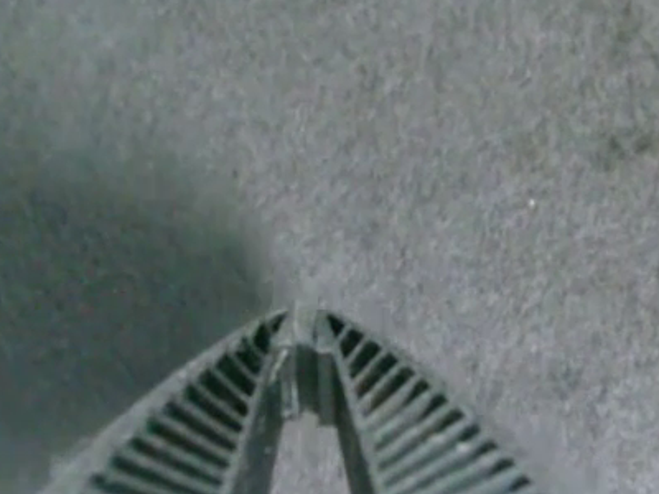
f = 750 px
- camera-to-pixel column 613, row 282 distance: 136 mm
- camera-to-pixel column 633, row 274 distance: 137 mm
- estimated depth of pixel column 289, row 361: 120 mm
- pixel column 106, row 305 observed depth: 132 mm
- pixel column 551, row 56 camera distance: 139 mm
- pixel column 633, row 274 → pixel column 551, row 56 length: 44 mm
- pixel column 61, row 358 distance from lens: 131 mm
